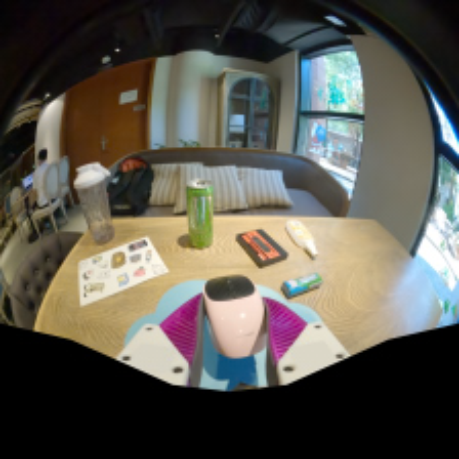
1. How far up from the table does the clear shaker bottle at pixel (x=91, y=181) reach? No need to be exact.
204 millimetres
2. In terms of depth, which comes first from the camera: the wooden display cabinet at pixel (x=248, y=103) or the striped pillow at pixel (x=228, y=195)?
the striped pillow
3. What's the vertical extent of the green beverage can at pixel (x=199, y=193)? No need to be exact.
149 millimetres
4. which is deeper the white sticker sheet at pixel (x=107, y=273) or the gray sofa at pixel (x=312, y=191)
the gray sofa
